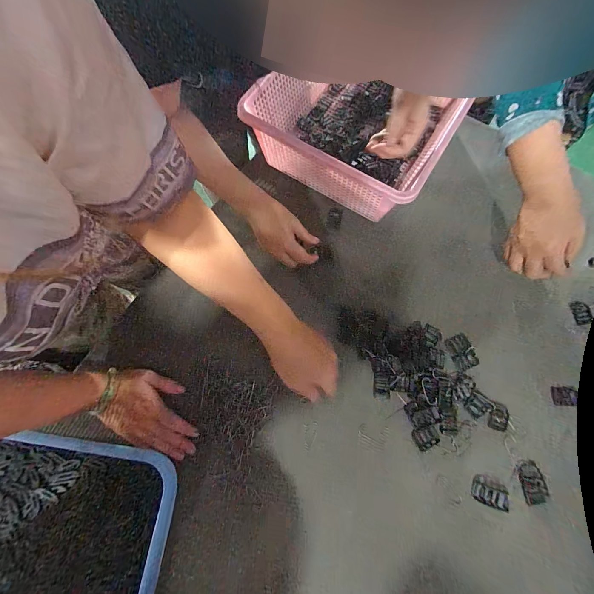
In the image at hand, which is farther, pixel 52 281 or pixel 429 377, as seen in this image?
pixel 429 377

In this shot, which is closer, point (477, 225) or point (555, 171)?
point (555, 171)

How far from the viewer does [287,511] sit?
0.408m

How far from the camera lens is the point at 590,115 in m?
0.643

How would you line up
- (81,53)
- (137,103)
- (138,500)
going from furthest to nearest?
(138,500), (137,103), (81,53)

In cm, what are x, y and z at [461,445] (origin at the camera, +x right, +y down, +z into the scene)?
(24.2, 21.8, 42.3)

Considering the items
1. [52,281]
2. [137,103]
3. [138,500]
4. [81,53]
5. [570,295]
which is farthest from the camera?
[570,295]

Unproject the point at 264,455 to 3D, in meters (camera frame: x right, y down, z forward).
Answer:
(-0.048, 0.236, 0.428)

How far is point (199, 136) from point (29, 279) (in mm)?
316

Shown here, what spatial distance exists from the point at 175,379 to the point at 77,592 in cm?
28.2

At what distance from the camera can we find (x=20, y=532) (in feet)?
1.268

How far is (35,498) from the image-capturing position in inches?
15.54

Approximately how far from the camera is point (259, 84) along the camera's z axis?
1.482ft

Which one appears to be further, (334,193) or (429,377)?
(334,193)

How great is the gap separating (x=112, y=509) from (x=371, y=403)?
39.5 cm

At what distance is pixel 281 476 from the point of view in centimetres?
43.2

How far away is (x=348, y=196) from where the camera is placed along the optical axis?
0.500 m

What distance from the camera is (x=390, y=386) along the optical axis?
447 millimetres

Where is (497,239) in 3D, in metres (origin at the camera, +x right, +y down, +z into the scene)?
(0.362, -0.104, 0.521)

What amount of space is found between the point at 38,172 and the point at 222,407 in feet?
1.232

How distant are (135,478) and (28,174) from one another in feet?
1.404

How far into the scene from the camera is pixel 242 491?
1.348 ft

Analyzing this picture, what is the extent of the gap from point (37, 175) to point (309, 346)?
27.4 cm
